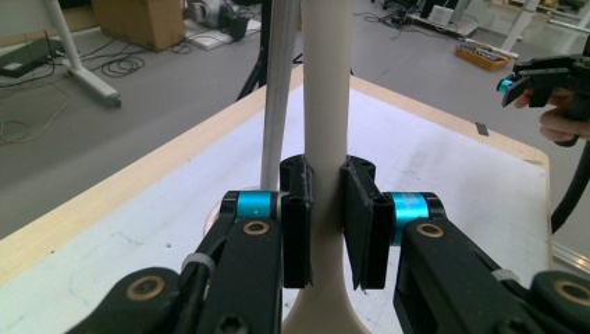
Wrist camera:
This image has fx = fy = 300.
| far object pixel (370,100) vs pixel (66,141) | pixel (66,141) |
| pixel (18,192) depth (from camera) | 113.5 centimetres |
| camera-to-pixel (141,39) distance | 204.8 centimetres |
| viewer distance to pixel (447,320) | 5.1 centimetres |
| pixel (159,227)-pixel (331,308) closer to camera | pixel (331,308) |
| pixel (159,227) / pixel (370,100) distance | 49.8 centimetres |
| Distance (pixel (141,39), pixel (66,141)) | 102.4 centimetres |
